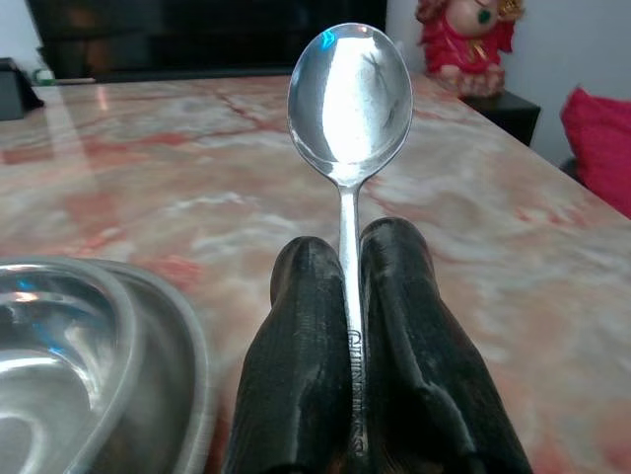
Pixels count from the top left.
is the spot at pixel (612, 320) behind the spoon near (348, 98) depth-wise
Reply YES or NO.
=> YES
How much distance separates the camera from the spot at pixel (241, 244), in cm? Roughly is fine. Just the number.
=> 28
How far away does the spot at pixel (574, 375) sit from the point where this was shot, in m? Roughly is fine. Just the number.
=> 0.19
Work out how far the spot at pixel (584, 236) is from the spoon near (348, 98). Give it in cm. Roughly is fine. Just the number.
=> 25
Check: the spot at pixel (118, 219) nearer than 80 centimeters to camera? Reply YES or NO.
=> YES
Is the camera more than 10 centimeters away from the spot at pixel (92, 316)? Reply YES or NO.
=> YES
